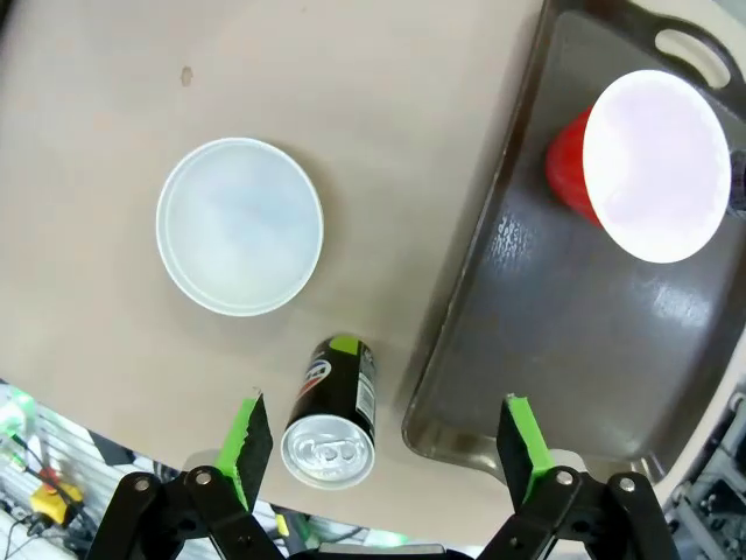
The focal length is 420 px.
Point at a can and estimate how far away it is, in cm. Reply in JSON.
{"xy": [331, 414], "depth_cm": 21.3}
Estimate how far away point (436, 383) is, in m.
0.326
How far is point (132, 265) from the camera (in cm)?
31.0
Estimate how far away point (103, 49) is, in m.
0.260
